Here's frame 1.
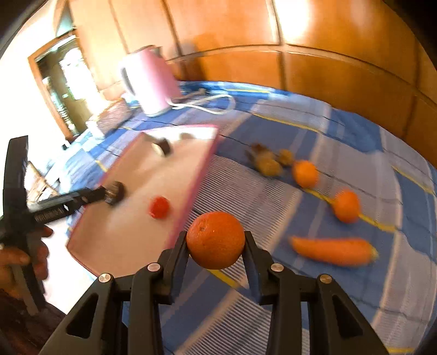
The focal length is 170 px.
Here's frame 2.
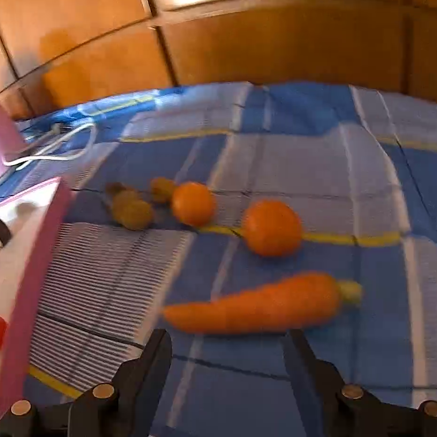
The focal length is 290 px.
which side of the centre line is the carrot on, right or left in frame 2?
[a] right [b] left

a

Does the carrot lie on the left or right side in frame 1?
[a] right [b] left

a

